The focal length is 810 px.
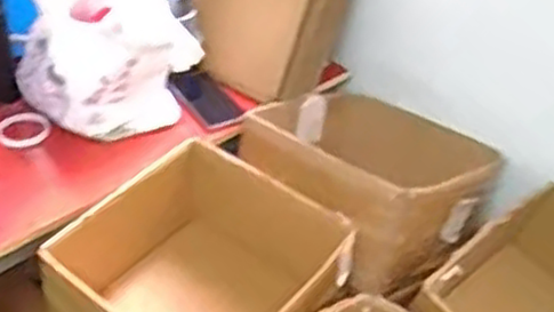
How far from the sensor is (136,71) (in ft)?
4.12

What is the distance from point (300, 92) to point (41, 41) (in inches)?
17.36

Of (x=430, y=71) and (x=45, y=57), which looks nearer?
(x=45, y=57)

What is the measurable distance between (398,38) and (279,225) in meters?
0.40

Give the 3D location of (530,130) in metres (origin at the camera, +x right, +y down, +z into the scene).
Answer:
(0.419, -0.042, 1.387)

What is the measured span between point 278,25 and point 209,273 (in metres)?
0.43

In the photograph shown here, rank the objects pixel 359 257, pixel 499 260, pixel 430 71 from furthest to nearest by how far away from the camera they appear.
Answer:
pixel 430 71 > pixel 499 260 > pixel 359 257

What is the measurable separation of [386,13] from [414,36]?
0.06 meters

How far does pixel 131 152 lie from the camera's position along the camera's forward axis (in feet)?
4.21

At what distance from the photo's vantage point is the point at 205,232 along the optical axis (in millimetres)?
1324

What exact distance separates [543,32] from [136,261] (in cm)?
73.2

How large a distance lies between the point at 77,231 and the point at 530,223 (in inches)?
26.64

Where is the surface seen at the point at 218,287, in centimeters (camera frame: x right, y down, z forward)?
(-9.8, 21.9, 135.7)

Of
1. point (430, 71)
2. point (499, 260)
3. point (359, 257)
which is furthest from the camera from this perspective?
point (430, 71)

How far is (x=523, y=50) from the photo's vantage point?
52.41 inches

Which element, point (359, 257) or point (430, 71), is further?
point (430, 71)

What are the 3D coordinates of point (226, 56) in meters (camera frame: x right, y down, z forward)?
(-0.087, -0.172, 1.397)

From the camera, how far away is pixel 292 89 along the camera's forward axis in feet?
4.54

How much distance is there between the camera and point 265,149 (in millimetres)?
1307

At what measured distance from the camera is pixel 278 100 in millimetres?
1375

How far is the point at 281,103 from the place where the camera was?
1.35 meters

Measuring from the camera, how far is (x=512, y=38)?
133.0cm

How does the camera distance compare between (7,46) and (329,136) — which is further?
(329,136)
